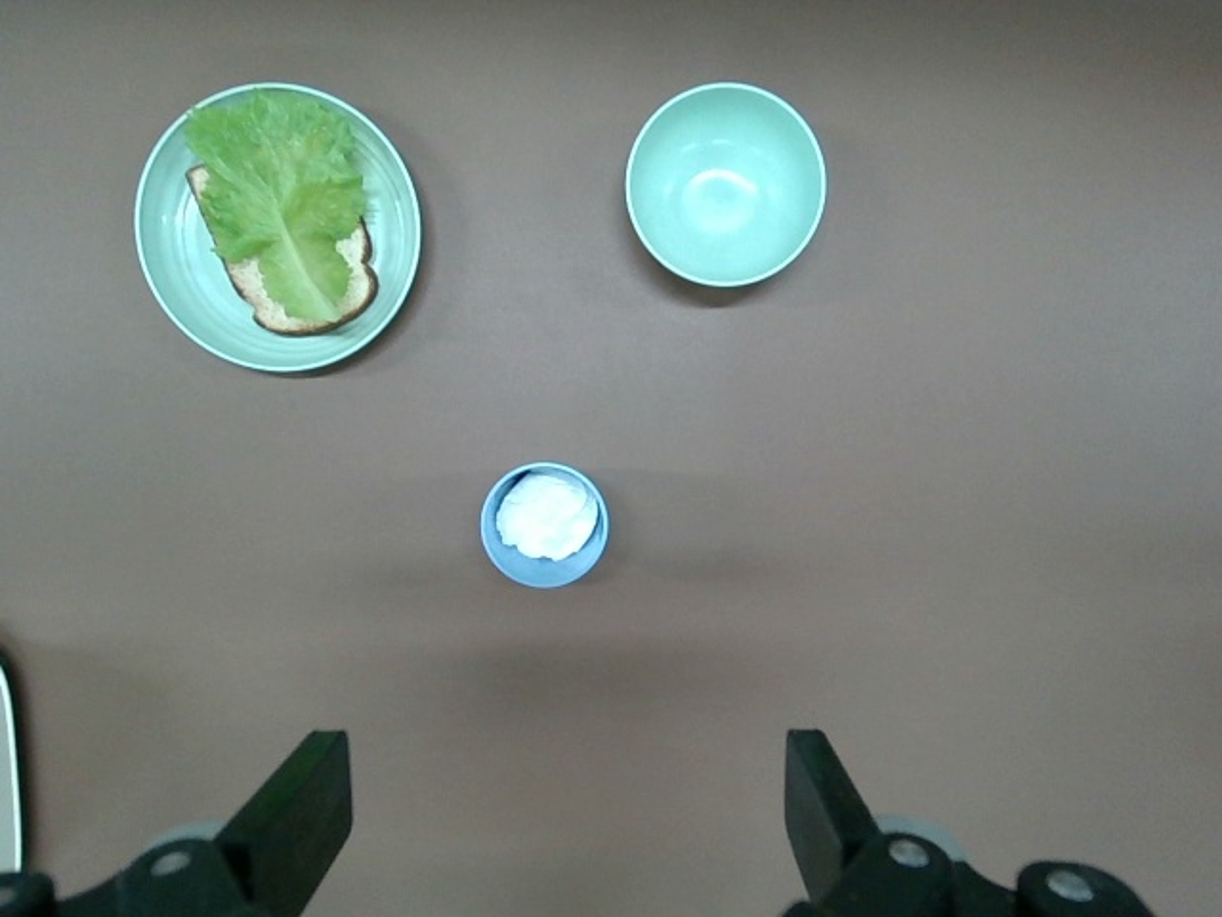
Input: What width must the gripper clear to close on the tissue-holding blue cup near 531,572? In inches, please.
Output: 3.6
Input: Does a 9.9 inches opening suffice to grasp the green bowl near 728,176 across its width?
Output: yes
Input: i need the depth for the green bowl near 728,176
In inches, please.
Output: 20.9
